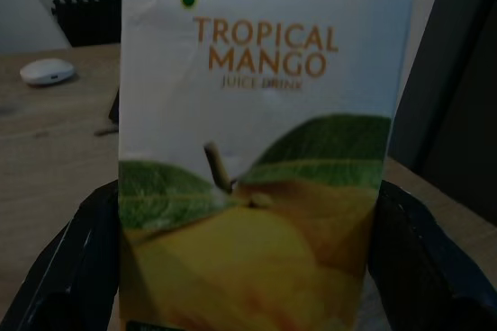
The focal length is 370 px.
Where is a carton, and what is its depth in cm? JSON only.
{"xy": [254, 141], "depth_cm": 7.7}
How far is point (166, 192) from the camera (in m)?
0.080
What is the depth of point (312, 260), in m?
0.080
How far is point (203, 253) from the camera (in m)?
0.081
